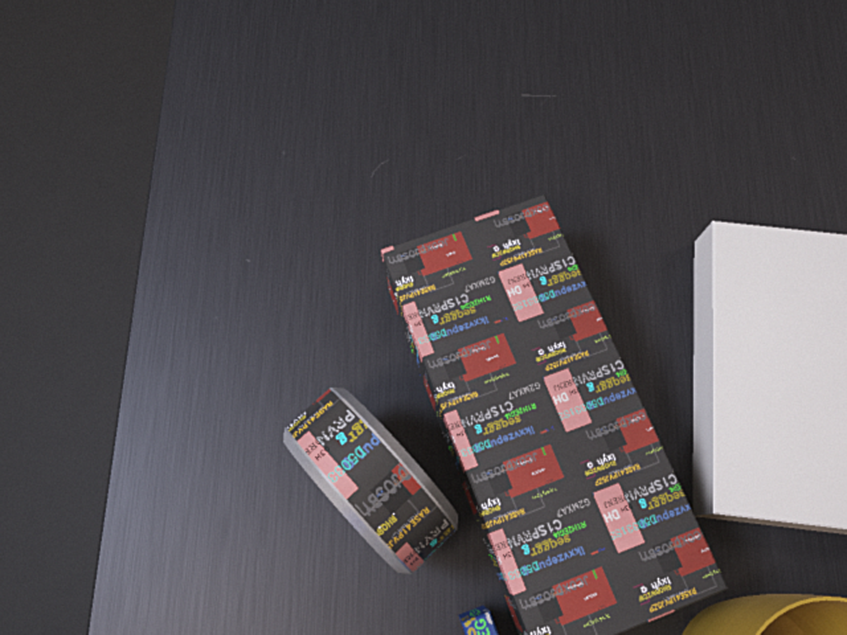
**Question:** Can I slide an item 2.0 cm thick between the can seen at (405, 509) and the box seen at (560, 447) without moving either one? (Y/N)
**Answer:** N

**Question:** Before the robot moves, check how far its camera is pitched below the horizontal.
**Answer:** 73 degrees

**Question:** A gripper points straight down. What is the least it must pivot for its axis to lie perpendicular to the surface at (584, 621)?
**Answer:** 0 degrees

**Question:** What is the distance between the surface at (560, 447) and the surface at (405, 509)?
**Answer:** 7.8 cm

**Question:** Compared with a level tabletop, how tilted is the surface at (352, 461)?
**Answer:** 6 degrees

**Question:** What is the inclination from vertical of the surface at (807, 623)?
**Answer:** 7 degrees

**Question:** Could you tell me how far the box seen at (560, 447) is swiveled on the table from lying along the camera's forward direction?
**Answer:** 20 degrees

